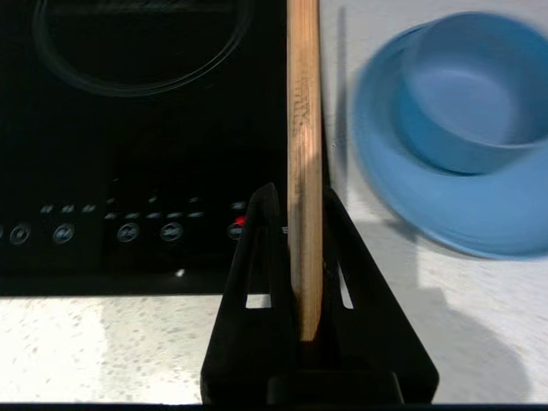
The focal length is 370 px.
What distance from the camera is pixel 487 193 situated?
254mm

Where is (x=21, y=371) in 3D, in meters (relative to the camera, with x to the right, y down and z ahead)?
(-0.158, 0.104, 0.221)

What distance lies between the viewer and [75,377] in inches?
8.64

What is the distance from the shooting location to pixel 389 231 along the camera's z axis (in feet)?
0.84

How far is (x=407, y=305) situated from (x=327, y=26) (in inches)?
9.25

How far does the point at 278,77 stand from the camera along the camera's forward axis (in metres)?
0.29

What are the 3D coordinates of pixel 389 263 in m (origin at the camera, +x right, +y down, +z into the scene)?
(0.076, 0.039, 0.249)

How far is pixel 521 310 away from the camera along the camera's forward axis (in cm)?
23.6

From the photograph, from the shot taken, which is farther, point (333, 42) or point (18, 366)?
point (333, 42)

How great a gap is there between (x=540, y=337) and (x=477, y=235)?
0.233 feet

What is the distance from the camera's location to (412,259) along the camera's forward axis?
0.25m

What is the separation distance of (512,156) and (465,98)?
6.9 cm

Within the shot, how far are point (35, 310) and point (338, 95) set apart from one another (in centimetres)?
26.7

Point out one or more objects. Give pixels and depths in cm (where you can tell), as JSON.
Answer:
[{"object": "blue-grey bowl", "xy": [482, 97], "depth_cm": 27.6}, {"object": "light wooden chopstick", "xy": [305, 113]}, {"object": "black hob", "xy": [95, 142]}, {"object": "light blue plate", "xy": [494, 217], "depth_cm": 24.9}]

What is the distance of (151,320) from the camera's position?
0.766 feet

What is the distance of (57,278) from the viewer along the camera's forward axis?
0.24 metres
